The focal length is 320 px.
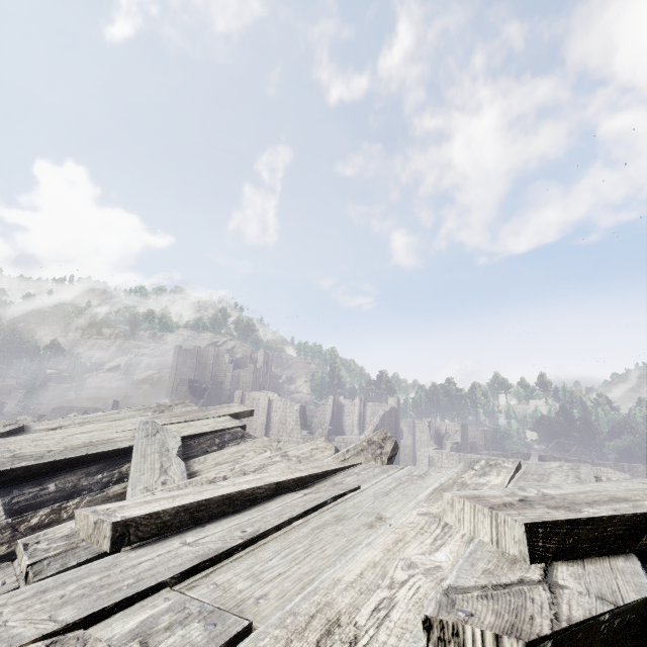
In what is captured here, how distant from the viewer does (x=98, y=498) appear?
10.8 feet

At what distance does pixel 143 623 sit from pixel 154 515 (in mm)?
951

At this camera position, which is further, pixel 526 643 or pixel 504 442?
pixel 504 442

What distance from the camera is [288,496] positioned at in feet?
9.29

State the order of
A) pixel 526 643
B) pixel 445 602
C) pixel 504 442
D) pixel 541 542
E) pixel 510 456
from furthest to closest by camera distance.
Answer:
pixel 504 442 → pixel 510 456 → pixel 541 542 → pixel 445 602 → pixel 526 643

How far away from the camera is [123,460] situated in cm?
408

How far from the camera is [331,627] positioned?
3.73 ft

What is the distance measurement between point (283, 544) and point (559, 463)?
10.5 ft

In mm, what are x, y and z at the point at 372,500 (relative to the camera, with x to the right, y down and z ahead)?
(400, 1447, 2639)

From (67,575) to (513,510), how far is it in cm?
216

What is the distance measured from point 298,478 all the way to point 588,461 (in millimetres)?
42909

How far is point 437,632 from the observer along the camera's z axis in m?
0.89

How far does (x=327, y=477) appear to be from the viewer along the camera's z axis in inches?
140

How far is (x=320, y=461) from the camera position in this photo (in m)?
4.29

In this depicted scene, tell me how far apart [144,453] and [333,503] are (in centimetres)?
273

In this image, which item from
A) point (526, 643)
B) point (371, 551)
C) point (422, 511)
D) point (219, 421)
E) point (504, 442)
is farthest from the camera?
point (504, 442)

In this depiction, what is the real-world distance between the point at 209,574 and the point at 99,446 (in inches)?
133

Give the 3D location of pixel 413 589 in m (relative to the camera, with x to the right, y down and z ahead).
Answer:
(0.37, 1.08, 1.31)

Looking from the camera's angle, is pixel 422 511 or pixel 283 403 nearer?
pixel 422 511

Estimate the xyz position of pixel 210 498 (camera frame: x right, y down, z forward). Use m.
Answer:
(-0.84, 1.31, 2.41)

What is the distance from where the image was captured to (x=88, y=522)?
2068mm

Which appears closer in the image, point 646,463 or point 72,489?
point 72,489

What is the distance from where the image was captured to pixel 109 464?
3947 millimetres
